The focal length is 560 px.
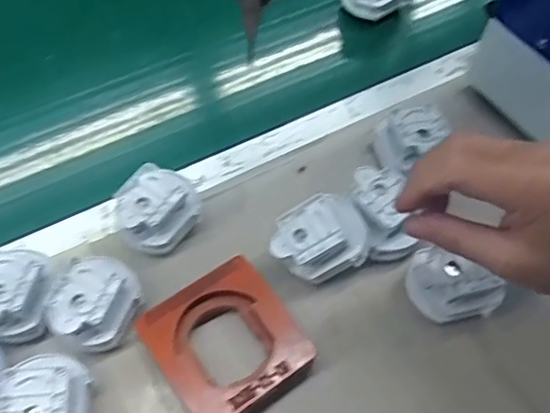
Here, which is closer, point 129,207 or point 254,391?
point 254,391

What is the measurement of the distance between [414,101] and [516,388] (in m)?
0.245

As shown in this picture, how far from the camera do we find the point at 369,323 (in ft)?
1.509

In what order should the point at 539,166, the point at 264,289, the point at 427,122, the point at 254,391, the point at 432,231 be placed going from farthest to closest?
the point at 427,122, the point at 264,289, the point at 254,391, the point at 432,231, the point at 539,166

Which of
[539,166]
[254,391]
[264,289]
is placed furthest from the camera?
[264,289]

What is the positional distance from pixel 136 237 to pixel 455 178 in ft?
0.824

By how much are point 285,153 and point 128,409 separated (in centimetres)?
26.1

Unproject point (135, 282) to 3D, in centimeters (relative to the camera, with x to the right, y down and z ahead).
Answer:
(-10.7, 5.8, 41.8)

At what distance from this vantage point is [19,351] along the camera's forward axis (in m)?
0.410

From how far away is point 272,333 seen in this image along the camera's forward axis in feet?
1.340

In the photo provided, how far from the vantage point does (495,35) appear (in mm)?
507

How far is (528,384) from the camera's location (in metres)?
0.426

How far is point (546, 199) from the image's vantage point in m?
0.293

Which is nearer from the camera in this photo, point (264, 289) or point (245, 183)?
point (264, 289)

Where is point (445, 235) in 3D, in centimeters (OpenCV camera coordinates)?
(9.8, 1.7, 33.1)

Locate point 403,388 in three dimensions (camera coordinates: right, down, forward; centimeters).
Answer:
(9.9, 14.1, 43.3)

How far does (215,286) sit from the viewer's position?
42.6 centimetres

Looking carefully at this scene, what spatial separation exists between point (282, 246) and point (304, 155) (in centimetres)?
11.1

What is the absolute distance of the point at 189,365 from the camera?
1.281 feet

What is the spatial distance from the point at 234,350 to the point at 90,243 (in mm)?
156

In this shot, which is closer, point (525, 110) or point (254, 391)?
point (254, 391)

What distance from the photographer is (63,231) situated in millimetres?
480

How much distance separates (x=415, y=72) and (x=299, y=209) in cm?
23.6
